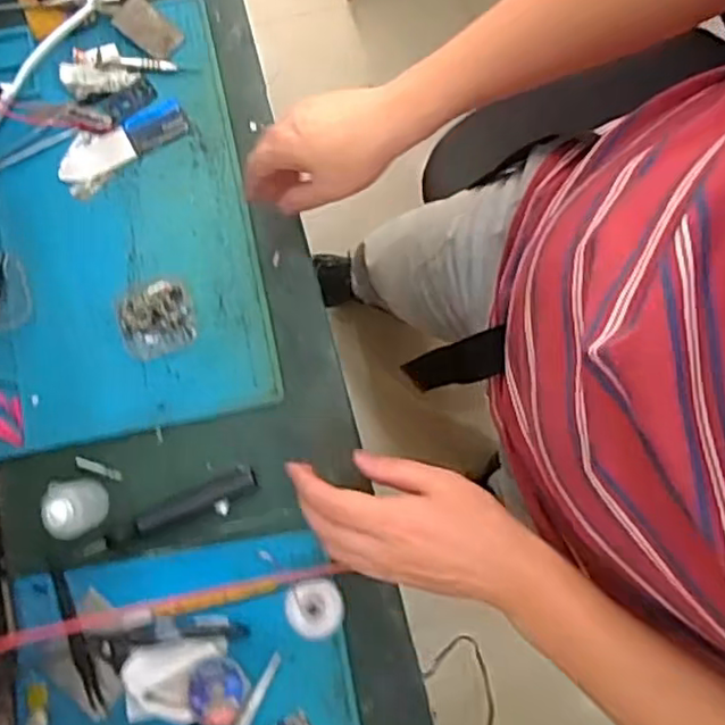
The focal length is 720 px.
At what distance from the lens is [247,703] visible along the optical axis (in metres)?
0.562

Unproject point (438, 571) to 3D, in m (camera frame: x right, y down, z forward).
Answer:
(0.040, 0.121, 0.472)

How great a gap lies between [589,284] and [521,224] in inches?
7.76

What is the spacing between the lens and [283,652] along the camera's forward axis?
1.857 ft

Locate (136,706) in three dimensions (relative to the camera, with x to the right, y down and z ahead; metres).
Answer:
(-0.170, 0.243, 0.543)

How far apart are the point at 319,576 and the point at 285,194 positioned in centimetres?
28.4

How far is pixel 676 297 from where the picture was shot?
31.8 cm

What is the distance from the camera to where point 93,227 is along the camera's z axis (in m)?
0.583

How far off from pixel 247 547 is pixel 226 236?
248 millimetres

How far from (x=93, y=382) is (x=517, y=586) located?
35.1cm

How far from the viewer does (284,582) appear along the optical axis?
556 mm

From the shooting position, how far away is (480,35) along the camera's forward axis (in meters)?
0.414

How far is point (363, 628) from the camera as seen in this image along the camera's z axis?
591 mm

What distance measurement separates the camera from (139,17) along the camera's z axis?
0.584 meters

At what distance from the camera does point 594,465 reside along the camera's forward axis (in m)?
0.374

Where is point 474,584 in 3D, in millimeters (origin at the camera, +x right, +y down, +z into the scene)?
(61, 128, 472)
